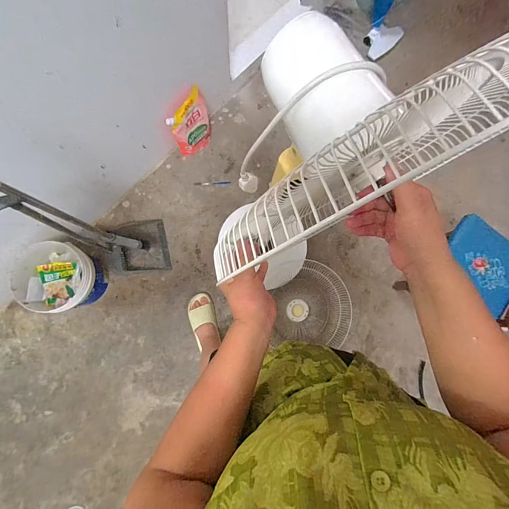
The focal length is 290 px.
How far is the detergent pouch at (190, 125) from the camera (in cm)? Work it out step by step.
Edges: (179, 97), (205, 147)
Physical size: about 24.4 cm
Size in the image = sqrt((205 - 179)^2 + (147 - 97)^2) = 56 px
Depth = focal length * physical size / size in the image = 290 * 24.4 / 56 = 126.4 cm
